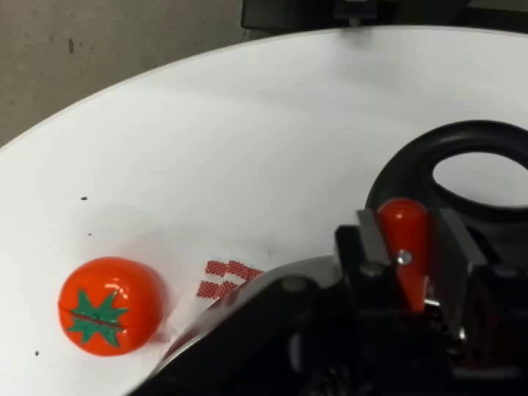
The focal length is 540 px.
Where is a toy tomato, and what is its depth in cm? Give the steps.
Pixel: (111, 296)
Edges: (58, 306), (161, 306)
Size in pixels = 161 - 58 = 103 px
Real size ≈ 5.7 cm
Depth = focal length · real size / size in pixels = 540 · 5.7 / 103 = 29.9 cm
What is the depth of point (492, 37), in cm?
30.4
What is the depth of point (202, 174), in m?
0.325
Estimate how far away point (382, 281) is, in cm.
12.4
